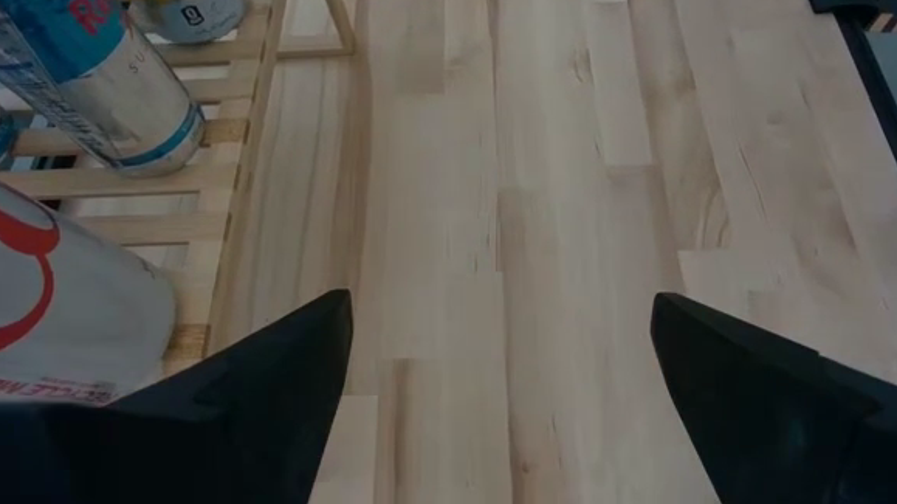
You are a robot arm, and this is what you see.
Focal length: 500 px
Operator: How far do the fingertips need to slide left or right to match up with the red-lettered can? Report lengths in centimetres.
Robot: Left 13.3 centimeters
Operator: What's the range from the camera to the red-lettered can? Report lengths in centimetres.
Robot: About 15.5 centimeters
